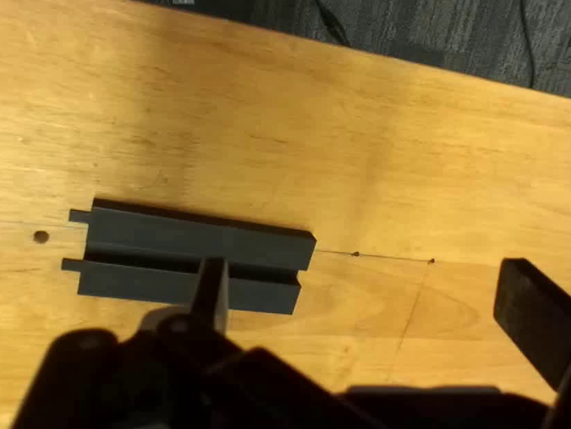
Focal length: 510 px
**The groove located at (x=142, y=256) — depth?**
0.335 meters

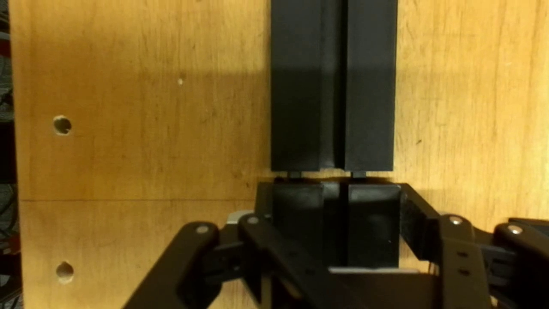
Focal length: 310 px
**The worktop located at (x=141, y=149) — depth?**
0.172 meters

